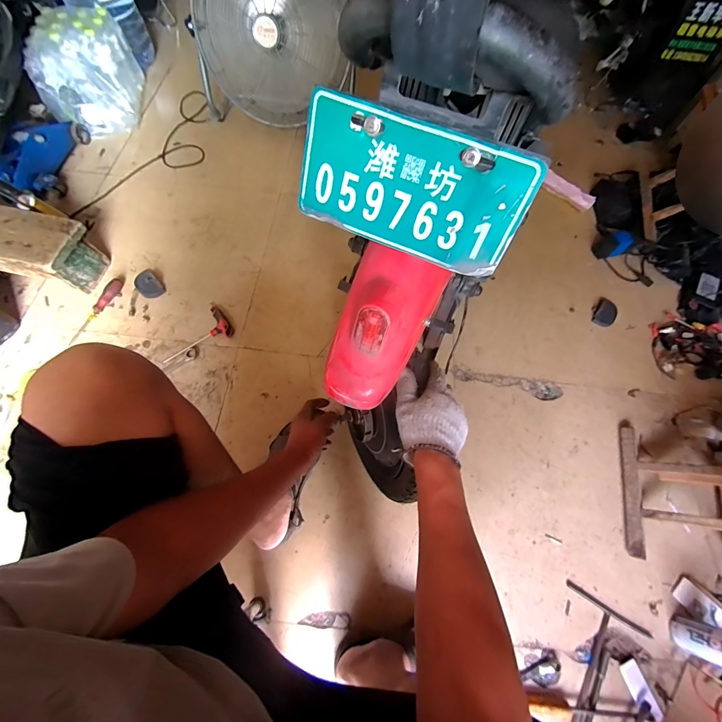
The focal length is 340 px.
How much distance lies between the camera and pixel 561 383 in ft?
3.11

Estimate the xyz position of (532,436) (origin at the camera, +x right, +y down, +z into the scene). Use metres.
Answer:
(0.444, 0.196, 0.879)

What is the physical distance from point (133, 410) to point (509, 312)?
3.219 ft

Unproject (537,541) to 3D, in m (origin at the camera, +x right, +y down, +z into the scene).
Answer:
(0.408, 0.418, 0.784)

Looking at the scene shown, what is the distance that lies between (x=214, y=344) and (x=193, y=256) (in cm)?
33.4

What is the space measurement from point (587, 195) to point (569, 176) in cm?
12.3

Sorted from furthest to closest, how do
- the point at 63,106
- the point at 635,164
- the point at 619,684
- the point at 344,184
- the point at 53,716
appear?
the point at 635,164, the point at 63,106, the point at 619,684, the point at 344,184, the point at 53,716

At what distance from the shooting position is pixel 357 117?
261 millimetres

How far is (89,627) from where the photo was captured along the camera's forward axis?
9.86 inches

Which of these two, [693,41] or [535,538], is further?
[693,41]

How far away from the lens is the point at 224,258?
1061 millimetres

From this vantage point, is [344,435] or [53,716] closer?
[53,716]

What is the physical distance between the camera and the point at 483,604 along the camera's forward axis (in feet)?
1.01

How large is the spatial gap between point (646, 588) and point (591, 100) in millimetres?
1893

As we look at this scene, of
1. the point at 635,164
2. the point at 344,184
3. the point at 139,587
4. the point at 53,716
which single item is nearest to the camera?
the point at 53,716

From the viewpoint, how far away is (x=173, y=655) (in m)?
0.31

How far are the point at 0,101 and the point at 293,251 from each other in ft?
3.00

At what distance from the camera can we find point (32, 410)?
0.35 meters

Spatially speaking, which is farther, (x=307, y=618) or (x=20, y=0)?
(x=20, y=0)

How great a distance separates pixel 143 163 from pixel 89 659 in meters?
1.49

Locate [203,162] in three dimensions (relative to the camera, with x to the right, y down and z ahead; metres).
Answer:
(-0.572, -0.722, 1.230)

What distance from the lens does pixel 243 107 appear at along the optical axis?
4.321 feet

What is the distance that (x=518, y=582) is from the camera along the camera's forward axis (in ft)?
2.48
